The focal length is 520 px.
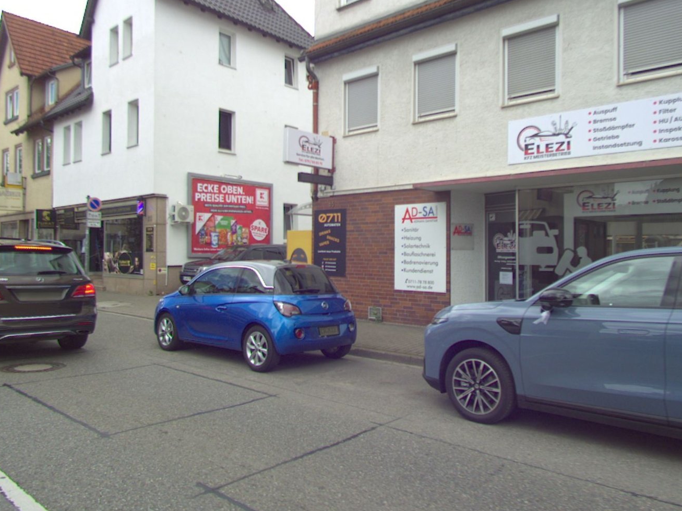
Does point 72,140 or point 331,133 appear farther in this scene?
point 72,140

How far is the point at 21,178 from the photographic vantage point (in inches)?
975

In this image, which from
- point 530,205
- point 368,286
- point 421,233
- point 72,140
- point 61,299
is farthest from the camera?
point 72,140

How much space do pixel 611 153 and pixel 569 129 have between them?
2.54ft

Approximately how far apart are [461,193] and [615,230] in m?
9.16

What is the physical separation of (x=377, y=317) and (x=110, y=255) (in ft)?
38.2

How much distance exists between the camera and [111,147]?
18802 millimetres

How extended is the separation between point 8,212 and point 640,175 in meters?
28.6

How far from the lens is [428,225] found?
1019 centimetres

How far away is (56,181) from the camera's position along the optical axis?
22.0m

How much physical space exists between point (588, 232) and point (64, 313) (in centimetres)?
1476

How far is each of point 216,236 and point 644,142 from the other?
14017 mm

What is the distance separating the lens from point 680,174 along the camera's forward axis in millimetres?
7524

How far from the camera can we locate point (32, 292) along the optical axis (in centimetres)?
649

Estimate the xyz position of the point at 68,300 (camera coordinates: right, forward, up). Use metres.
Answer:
(-3.57, 6.81, -0.57)

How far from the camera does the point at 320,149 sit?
37.4 ft

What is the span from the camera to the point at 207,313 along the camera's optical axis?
7.65m

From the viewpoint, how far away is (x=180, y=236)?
688 inches

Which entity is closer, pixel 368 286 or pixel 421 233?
pixel 421 233

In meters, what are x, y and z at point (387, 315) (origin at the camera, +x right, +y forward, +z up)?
(0.96, 10.84, -1.21)

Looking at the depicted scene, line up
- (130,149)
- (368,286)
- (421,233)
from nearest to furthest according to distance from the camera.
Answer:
1. (421,233)
2. (368,286)
3. (130,149)

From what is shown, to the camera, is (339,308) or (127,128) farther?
(127,128)

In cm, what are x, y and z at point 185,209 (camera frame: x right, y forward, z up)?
(-512, 1706, 148)
